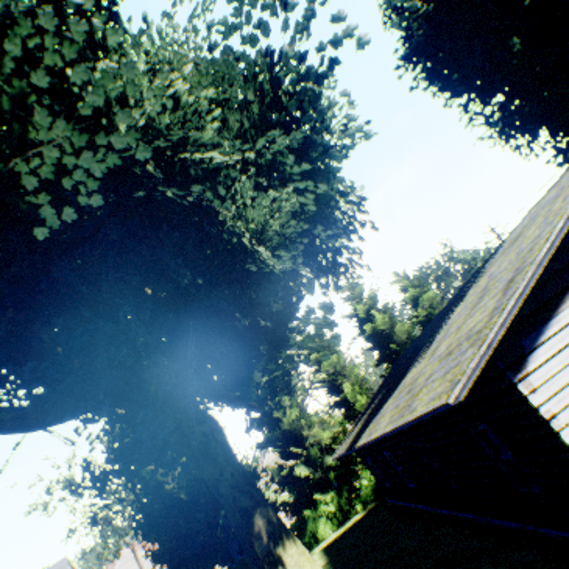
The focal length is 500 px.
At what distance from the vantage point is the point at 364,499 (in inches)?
1186

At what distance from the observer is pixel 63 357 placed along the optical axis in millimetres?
10721

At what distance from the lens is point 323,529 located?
95.5ft

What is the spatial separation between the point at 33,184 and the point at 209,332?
7.78 meters

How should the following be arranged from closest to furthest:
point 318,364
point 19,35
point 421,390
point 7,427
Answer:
point 19,35 → point 421,390 → point 7,427 → point 318,364

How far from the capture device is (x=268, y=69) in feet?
52.2

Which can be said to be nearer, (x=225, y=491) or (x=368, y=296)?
(x=225, y=491)

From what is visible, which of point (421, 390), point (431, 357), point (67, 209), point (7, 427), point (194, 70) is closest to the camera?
point (67, 209)

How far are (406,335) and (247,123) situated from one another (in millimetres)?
26105

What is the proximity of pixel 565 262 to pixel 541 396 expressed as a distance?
243cm

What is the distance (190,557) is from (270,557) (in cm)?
2121

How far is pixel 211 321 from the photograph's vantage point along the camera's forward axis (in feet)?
54.1

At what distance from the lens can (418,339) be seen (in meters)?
22.3

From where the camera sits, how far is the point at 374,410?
1917 centimetres

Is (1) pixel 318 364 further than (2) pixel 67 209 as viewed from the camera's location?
Yes

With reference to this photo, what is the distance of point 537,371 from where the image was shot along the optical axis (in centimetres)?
818

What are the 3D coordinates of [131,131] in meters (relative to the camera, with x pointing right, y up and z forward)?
(-2.34, 2.28, 7.66)

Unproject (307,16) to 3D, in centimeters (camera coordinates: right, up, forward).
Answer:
(63, 779, 1541)

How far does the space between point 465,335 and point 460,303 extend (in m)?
5.39

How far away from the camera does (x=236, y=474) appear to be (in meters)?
16.7

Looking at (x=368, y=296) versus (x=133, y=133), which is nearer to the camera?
(x=133, y=133)

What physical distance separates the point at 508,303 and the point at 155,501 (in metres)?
35.4

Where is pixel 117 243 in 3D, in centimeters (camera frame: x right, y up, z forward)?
(-485, 111, 1429)
